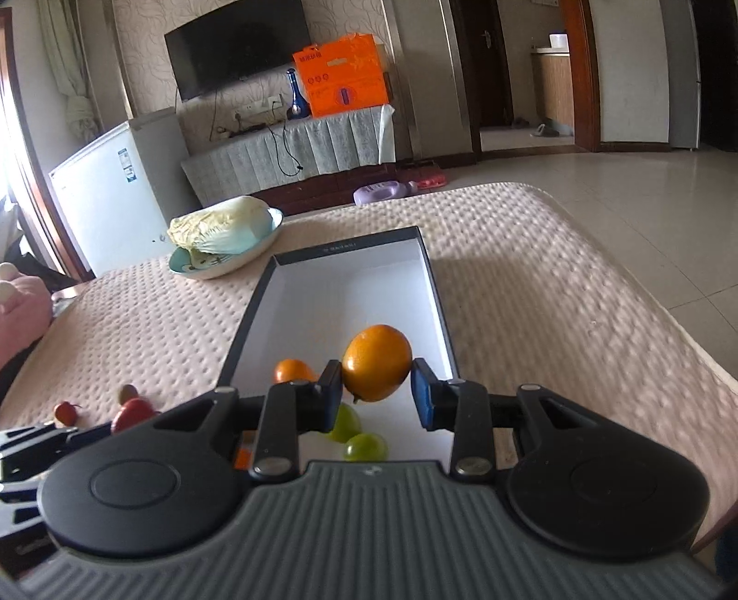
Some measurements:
Q: Check whether the distance from the camera to the pink cover at (530, 286) is below 10cm. Answer in JSON.
A: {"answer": false}
Q: Camera distance of the bowl at (221, 265) (centimetres)? Answer in JSON.
A: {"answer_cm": 43.3}
Q: Can you estimate how far the pink cover at (530, 286) is from the bowl at (221, 265) (centimetres)? Answer in JSON.
A: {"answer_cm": 38.2}
Q: For this image, determine the depth of the spot at (410, 302). Report lengths in centimetres. Answer in JSON.
A: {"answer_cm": 33.2}
Q: Depth to the box at (244, 323), please. Report lengths in centimetres. Answer in JSON.
A: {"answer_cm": 29.6}
